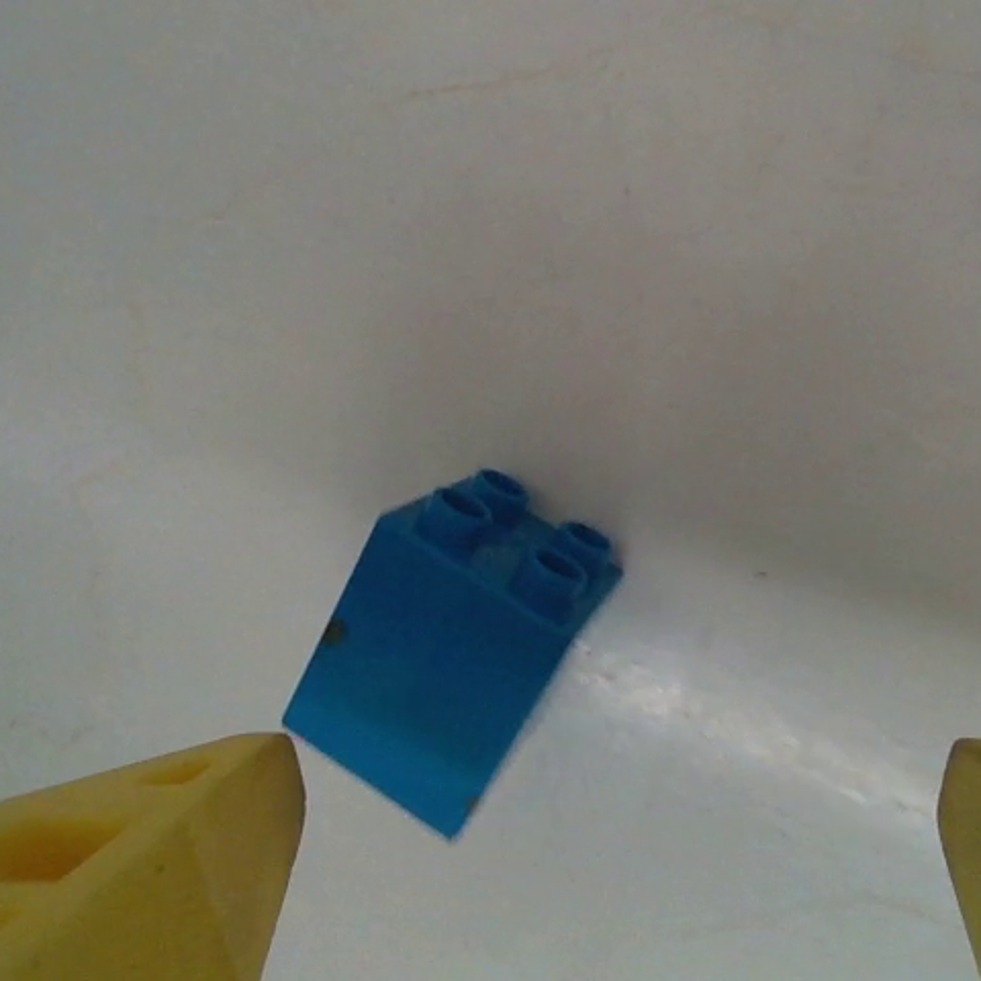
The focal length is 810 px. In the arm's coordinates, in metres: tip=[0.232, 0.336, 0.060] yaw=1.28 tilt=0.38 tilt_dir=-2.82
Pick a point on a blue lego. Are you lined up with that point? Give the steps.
Blue lego: pixel (466, 601)
Going straight down, the gripper lands at: (678, 650)
Offset right in the image ≈ -0.024 m
Offset up in the image ≈ 0.017 m
Image right, in the arm's axes = (cos(yaw), sin(yaw)) = (cos(1.28), sin(1.28)) = (0.287, 0.958)
Image up, in the arm's axes = (-sin(yaw), cos(yaw)) = (-0.958, 0.287)
Move = offset right * image right + offset up * image up = -0.024 * (0.287, 0.958) + 0.017 * (-0.958, 0.287) = (-0.023, -0.018) m
New position = tip + move = (0.232, 0.336) + (-0.023, -0.018) = (0.209, 0.318) m
Distance to move = sqrt((-0.023)^2 + (-0.018)^2) = 0.029 m
Lined up (within 0.02 m)? 0.029 >= 0.02, so no
